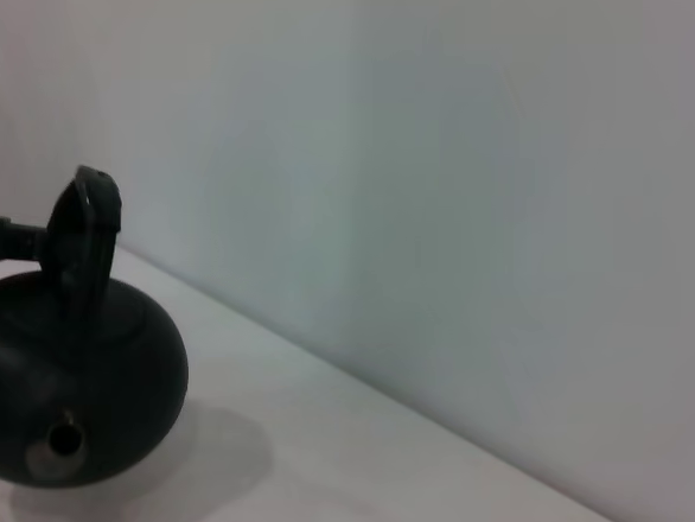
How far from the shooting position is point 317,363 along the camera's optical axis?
570mm

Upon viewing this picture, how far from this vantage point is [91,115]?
757mm

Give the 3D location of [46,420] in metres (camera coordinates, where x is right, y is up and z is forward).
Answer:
(-0.132, -0.070, 0.320)

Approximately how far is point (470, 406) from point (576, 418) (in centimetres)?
7.8

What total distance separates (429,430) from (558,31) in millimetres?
266

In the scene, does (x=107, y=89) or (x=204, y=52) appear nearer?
(x=204, y=52)

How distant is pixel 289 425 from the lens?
491mm

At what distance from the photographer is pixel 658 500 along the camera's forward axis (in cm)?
38.5

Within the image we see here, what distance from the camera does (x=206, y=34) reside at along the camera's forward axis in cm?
55.5

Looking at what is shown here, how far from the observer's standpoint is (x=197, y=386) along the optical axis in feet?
1.772

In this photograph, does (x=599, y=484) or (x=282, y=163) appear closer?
(x=599, y=484)

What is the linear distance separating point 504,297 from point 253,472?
0.614 ft

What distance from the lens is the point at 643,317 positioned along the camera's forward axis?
35.9 centimetres

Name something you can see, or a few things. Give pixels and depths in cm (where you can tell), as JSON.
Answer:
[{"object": "teapot", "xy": [65, 377], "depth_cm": 32.5}, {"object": "handle", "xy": [83, 235]}]

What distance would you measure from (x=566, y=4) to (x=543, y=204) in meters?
0.100

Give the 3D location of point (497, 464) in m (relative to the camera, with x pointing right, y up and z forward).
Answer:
(0.093, -0.126, 0.448)

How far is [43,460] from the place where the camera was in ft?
1.057

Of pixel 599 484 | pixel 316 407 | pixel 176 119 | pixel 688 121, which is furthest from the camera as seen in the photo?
pixel 176 119
